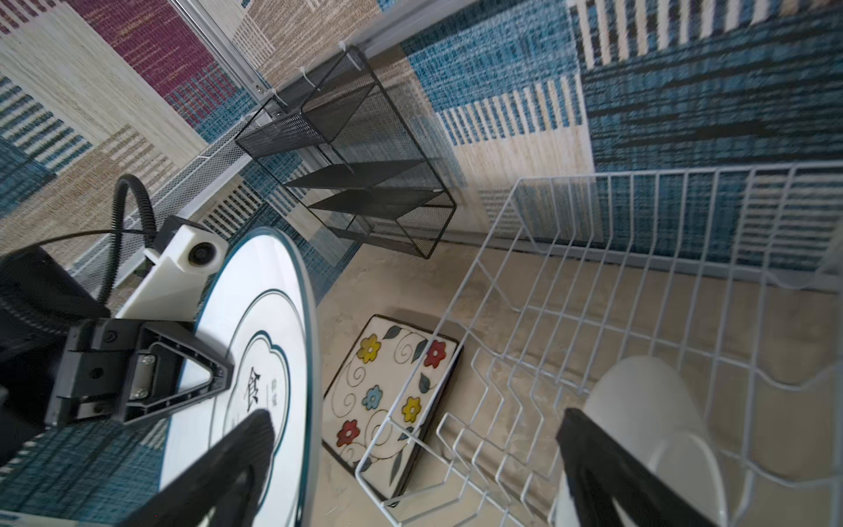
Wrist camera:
**In the approach direction, what's the distance between the fingertips and the square flowered plate at (364,388)? Give it in cm. Digits only.**
29.5

**What lateral correction lines the TCP up with the square flowered plate at (364,388)? Give it in cm. Digits only. Positive means right.**
-9.1

**Along the approach direction, how far is the top round plate at (256,323) past the fingertips? Give it in cm. Digits only.**
9.3

**Right or left: which way to slide the gripper toward the top round plate at (256,323)?**
left

